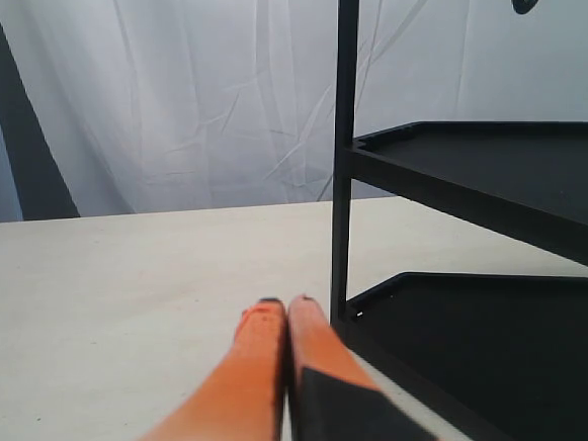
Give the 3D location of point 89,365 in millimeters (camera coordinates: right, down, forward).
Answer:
(-172, 122, 424)

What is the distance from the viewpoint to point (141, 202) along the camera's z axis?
2.709ft

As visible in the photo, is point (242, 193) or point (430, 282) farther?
point (242, 193)

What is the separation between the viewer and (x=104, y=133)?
0.76 metres

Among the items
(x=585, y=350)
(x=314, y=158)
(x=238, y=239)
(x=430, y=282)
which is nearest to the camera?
(x=585, y=350)

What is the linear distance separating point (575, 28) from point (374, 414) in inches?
35.53

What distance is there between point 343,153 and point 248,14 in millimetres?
441

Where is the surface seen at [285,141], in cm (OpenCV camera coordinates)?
(-1.3, -13.1, 81.3)

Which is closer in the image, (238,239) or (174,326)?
(174,326)

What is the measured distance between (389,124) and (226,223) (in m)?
0.33

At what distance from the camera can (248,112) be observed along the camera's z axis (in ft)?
2.56

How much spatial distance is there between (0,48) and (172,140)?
27.2 cm

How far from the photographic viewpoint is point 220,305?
50.1cm

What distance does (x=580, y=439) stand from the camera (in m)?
0.35

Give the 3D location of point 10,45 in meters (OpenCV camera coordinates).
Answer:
(-0.402, -0.249, 0.694)

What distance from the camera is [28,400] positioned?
1.272 ft

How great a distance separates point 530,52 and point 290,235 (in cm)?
50.2

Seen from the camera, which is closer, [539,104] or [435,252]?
[435,252]

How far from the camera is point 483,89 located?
82.2 cm

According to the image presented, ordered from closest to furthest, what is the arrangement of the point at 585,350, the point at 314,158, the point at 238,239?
the point at 585,350 → the point at 238,239 → the point at 314,158

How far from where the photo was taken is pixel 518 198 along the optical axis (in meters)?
0.28

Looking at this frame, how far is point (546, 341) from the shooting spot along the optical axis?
44.3 centimetres

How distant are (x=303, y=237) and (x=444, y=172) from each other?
0.34 m
